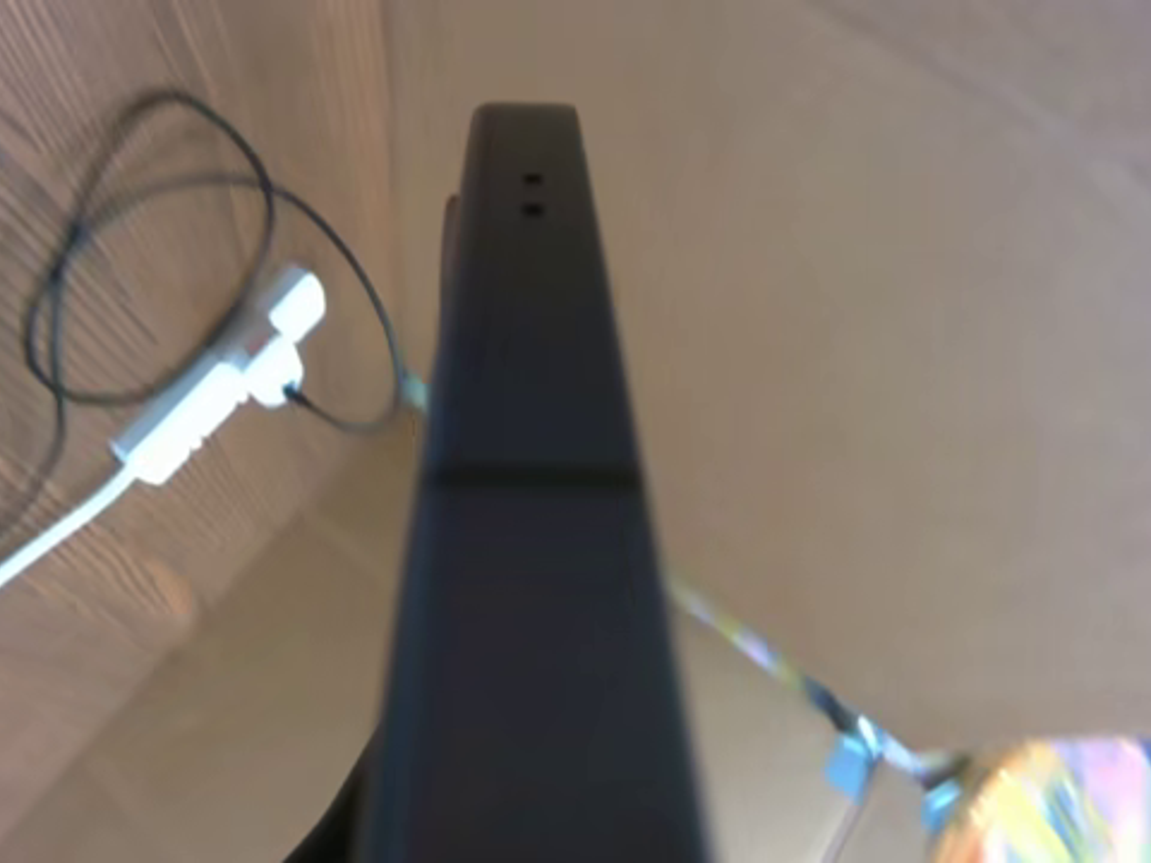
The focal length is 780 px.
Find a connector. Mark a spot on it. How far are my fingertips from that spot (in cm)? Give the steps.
Where the fingertips would meet: at (454, 708), depth ≈ 9.5 cm
Connector: at (250, 367), depth ≈ 58.1 cm
Forward = object depth − fingertip depth = 58.1 − 9.5 = 48.6 cm
Right of the fingertips ≈ -15.7 cm
Down from the fingertips ≈ -8.2 cm
Straight-line distance = √(forward² + right² + down²) = √(48.6² + (-15.7)² + (-8.2)²) = 51.7 cm
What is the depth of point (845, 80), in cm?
38.6
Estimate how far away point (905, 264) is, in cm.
44.7
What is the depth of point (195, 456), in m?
0.694
